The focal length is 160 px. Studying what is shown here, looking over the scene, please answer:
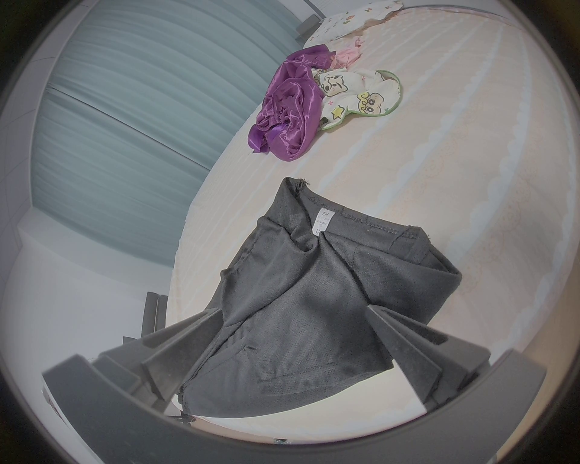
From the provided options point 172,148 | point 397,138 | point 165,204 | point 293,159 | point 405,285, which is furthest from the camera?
point 165,204

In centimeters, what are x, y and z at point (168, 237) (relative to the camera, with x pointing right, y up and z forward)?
(-159.9, -6.5, 175.1)

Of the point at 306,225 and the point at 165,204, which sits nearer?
the point at 306,225

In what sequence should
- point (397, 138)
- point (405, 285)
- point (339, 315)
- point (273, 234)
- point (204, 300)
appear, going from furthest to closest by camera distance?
point (204, 300), point (273, 234), point (397, 138), point (339, 315), point (405, 285)

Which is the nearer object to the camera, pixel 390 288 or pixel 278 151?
pixel 390 288

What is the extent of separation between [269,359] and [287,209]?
177 millimetres

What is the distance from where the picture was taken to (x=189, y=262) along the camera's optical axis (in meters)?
0.541

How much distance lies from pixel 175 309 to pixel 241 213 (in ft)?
1.731

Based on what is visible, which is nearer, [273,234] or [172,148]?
[273,234]

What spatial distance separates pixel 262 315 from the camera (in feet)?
0.565

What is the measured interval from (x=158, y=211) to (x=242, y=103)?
1.471 meters

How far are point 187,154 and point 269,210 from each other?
1546 mm

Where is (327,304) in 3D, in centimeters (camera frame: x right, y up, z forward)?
(3.2, -6.3, 12.6)

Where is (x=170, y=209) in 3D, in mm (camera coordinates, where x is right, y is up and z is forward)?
(-1378, 261, 1536)

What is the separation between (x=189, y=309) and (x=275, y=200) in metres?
0.416

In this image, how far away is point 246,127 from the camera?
0.842 metres

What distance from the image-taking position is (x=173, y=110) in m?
0.936

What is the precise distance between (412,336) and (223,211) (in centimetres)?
47.2

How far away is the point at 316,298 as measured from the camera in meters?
0.136

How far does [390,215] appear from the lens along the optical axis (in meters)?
0.123

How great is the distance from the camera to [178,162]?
4.110 feet

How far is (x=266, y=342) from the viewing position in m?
0.149

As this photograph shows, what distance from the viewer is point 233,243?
1.016 ft
